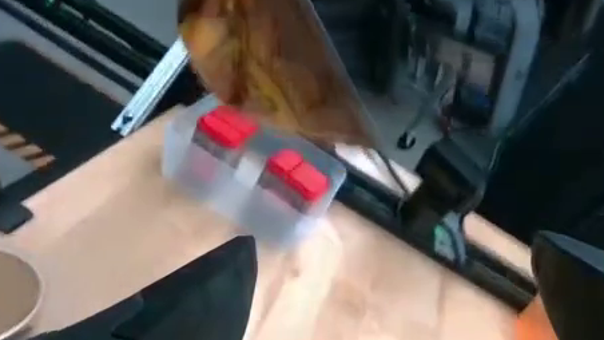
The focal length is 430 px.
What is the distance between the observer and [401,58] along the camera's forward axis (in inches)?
8.04

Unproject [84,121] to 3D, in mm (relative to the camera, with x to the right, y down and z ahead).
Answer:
(-792, -178, 1687)

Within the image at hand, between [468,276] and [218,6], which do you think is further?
[468,276]

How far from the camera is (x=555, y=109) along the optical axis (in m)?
1.212

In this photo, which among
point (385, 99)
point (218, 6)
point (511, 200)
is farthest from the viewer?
point (511, 200)

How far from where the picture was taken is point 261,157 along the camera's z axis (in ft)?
1.810

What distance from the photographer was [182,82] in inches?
21.85

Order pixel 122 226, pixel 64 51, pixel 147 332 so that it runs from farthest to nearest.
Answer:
pixel 64 51 > pixel 122 226 > pixel 147 332

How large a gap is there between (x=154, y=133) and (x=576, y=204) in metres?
1.168

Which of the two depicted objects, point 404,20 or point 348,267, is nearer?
point 404,20

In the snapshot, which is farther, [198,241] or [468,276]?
[468,276]

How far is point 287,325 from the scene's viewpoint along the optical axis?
41.5cm

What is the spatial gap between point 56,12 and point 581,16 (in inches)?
24.27

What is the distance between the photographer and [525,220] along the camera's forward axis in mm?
1283

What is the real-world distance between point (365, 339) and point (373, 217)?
0.186 metres

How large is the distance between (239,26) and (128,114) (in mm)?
364

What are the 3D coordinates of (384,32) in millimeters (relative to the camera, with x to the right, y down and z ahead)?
(39, -64, 200)

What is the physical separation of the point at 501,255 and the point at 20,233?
2.088 ft

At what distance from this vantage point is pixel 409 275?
0.551m

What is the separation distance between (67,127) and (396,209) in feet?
4.624

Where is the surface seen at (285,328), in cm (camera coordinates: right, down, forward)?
(-1.5, 15.0, 41.1)

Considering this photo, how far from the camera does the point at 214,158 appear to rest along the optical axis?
1.458ft

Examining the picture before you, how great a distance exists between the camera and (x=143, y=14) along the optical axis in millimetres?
2558
